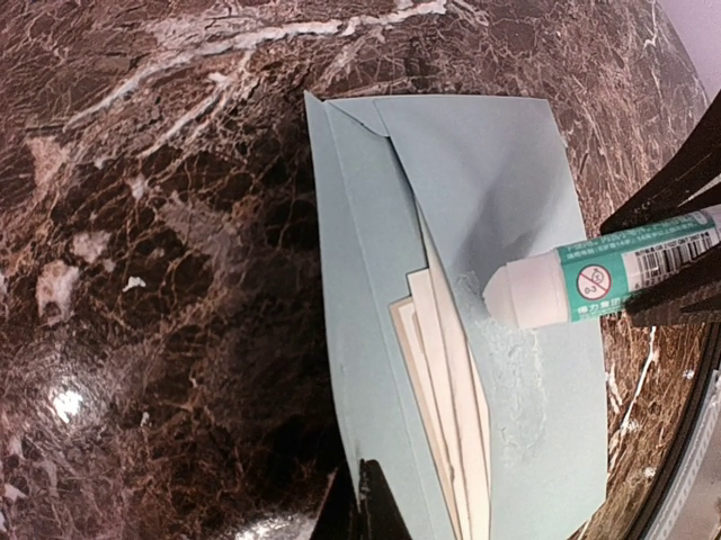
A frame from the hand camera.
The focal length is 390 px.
Operator: What's the camera depth reading for the surface at column 523, row 311? (in centimeters)
Robot: 10.4 centimetres
Operator: How far does the surface at column 283, row 289 sit from the surface at column 523, row 311? (in centimeters)
Robot: 6.8 centimetres
Operator: How far away from the viewer does the surface at column 548, row 299 sit? (in centimeters)
Robot: 9.9 centimetres
Operator: Which of the surface at column 275, row 243 and the surface at column 451, row 75 is the camera farther from?
Robot: the surface at column 451, row 75
Operator: Quick one: depth of the surface at column 166, row 16? (in centimeters)
Robot: 9.3 centimetres
Operator: How far away from the viewer does the surface at column 46, row 291 sit? (in centimeters)
Robot: 7.9 centimetres
Operator: What's the straight distance from the surface at column 548, row 299 over to the surface at column 275, row 243? (in centimeters)
Robot: 7.8 centimetres
